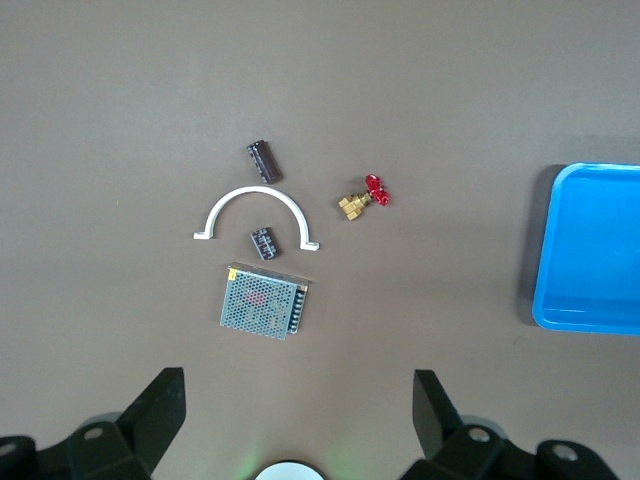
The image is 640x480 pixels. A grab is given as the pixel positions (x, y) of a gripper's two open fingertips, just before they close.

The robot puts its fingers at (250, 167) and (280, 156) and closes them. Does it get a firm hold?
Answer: Yes

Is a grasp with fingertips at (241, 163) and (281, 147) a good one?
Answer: Yes

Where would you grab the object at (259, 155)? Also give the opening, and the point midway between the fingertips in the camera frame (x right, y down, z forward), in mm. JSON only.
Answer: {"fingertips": [[252, 167], [278, 155]], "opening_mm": 45, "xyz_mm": [-90, -129, 606]}

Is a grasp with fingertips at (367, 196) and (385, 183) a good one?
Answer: Yes

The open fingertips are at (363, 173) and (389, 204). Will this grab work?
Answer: Yes

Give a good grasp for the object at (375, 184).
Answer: [[363, 196], [387, 183]]

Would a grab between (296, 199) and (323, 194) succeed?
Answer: No

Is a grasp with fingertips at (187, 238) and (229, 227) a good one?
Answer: Yes

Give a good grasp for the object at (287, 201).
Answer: [[275, 209], [312, 205]]

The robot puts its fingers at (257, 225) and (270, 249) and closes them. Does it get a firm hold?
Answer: No

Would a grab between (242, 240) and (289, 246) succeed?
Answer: Yes

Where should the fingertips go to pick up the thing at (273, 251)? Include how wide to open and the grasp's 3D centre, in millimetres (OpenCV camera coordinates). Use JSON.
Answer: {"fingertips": [[253, 248], [279, 236]], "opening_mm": 47, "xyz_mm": [-92, -3, 631]}

